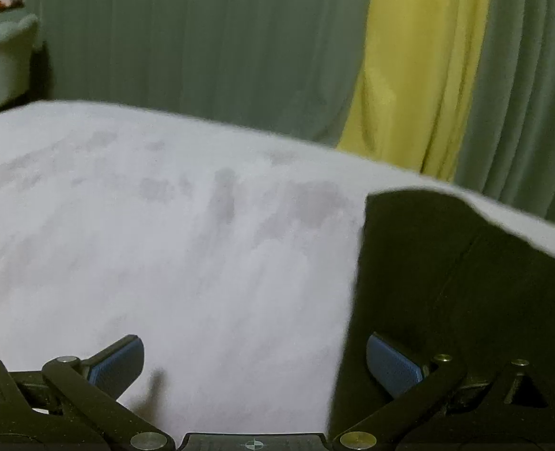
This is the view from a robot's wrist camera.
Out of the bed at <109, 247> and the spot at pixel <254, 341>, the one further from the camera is the bed at <109, 247>.
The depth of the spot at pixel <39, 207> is 28 cm.
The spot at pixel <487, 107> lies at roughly 90 cm from the camera.
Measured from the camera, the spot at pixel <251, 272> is 25 cm away.
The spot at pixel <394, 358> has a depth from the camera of 12 cm.
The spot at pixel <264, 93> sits 106 cm from the camera.
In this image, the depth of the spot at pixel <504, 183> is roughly 100 cm.
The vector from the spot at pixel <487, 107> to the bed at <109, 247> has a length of 108 cm.
